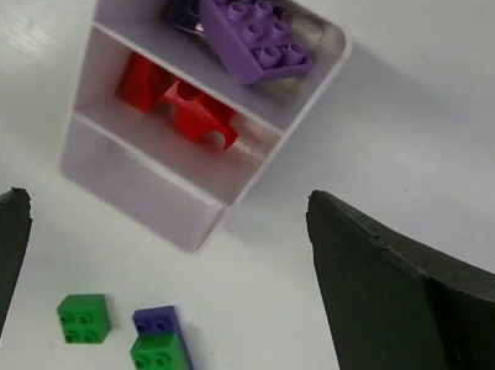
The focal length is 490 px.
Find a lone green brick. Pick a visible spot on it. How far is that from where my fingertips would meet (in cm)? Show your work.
Where the fingertips would meet: at (166, 200), depth ≈ 14.9 cm
Lone green brick: at (83, 320), depth ≈ 36.3 cm
Forward = object depth - fingertip depth = 36.3 - 14.9 = 21.4 cm
Right of the fingertips ≈ -7.0 cm
Down from the fingertips ≈ 11.6 cm
Total distance = √(forward² + right² + down²) = √(21.4² + (-7.0)² + 11.6²) = 25.3 cm
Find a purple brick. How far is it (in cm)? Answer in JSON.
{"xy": [256, 32], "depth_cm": 23.7}
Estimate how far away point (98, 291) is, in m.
0.377
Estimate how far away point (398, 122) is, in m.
0.292
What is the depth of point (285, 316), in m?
0.344
